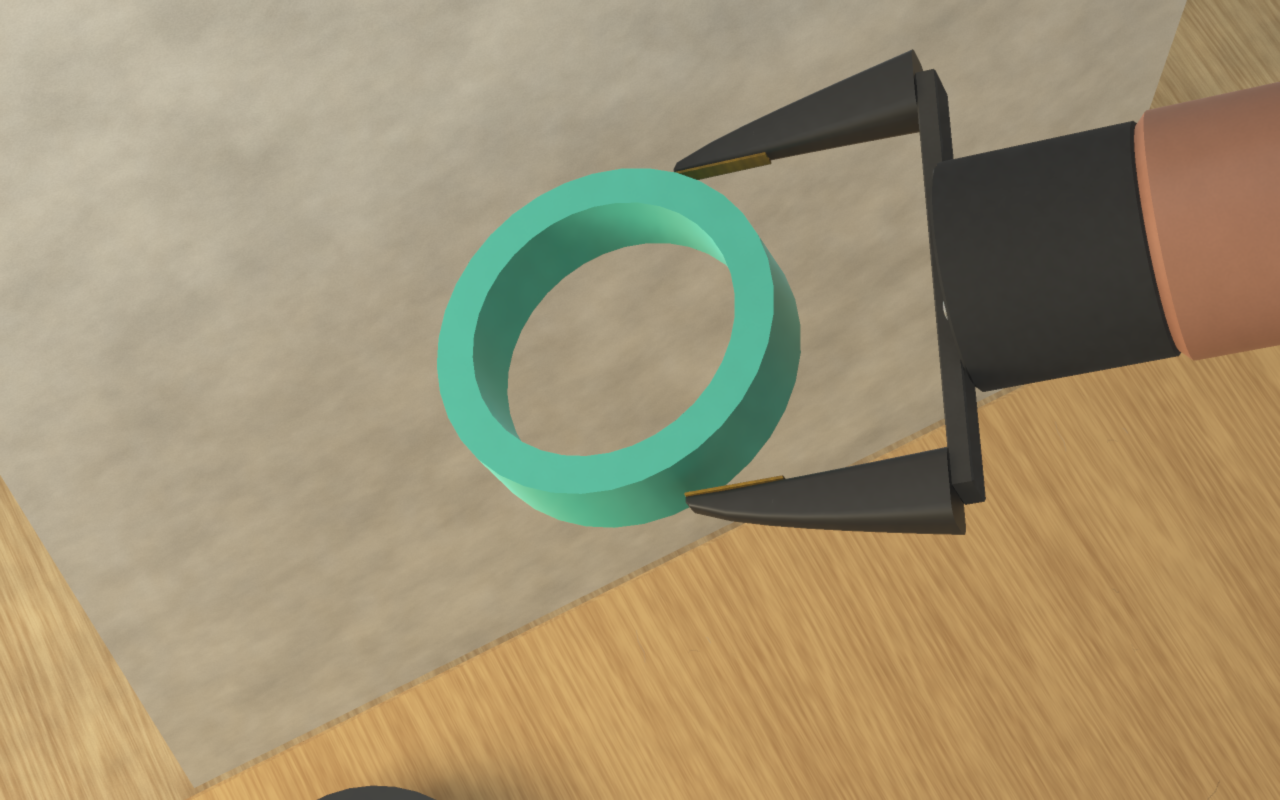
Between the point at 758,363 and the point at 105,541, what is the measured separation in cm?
69.4

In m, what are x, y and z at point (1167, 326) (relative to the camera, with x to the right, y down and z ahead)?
(0.131, -0.018, 0.619)

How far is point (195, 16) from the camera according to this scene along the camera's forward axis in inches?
36.73

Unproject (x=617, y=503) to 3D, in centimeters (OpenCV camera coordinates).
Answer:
(-0.6, 2.7, 65.8)

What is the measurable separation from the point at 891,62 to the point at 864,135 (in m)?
0.021

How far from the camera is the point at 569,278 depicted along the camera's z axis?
127.3cm

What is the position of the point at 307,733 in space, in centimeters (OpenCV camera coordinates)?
(-22.1, 22.1, 165.6)

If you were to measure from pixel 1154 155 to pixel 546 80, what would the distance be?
51.9cm

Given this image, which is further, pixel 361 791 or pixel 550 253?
pixel 361 791

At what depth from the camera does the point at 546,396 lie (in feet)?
4.539

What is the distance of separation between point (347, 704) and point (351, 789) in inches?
28.23

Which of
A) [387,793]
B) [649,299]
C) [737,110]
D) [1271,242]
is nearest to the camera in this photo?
[1271,242]

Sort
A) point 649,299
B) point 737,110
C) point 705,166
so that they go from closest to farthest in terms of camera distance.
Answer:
point 705,166, point 737,110, point 649,299

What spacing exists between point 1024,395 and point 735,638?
160 mm

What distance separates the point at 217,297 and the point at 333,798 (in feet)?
0.903

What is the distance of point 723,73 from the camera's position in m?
1.169

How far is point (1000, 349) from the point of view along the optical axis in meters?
0.628

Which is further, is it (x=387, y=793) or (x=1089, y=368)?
(x=387, y=793)

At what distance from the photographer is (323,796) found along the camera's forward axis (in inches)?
36.90

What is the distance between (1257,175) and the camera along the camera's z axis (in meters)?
0.599

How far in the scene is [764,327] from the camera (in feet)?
2.146

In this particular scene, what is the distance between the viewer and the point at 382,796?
937 mm
